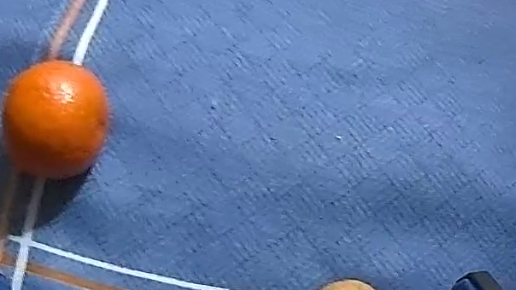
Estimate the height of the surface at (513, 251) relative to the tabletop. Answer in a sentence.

Relative to the tabletop, the height of the surface at (513, 251) is 0 millimeters.

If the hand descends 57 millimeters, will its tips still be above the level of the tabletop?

no

